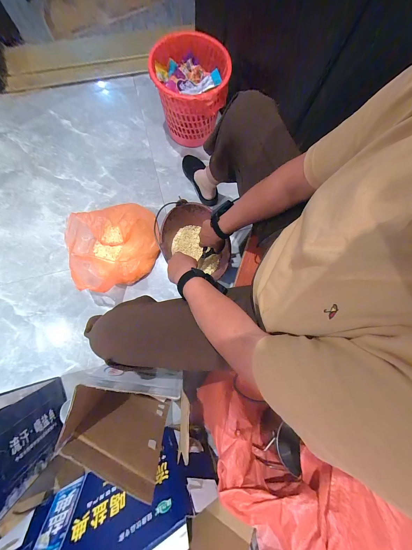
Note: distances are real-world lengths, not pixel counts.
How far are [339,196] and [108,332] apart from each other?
37.8cm

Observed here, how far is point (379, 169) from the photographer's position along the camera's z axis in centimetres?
22.3

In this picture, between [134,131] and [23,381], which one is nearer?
[23,381]

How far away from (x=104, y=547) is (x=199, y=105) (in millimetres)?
1152

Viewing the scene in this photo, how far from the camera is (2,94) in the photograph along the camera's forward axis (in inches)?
38.95

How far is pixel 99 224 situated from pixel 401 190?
71.9 cm

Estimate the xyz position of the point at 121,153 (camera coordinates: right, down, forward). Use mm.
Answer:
(-364, -526, 919)

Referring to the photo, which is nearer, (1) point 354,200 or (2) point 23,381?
(1) point 354,200

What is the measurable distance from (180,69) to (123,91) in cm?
39.3

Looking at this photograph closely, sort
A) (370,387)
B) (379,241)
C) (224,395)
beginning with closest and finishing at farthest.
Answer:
(370,387)
(379,241)
(224,395)

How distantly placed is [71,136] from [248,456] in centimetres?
129.2

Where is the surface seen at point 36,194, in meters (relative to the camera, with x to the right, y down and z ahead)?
(-0.703, -0.335, 0.884)

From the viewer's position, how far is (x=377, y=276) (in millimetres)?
169

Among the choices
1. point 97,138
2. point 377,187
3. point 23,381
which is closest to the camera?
point 377,187

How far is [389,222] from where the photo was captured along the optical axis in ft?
0.662

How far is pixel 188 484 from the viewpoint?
18.45 inches

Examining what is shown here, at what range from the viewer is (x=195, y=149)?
907 mm

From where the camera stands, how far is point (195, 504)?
433mm

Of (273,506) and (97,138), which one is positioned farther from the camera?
(97,138)

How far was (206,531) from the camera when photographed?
0.480 m

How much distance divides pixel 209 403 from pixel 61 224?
2.822ft

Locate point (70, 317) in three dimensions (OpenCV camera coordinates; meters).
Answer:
(-0.512, 0.160, 0.803)

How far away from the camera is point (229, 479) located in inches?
17.06
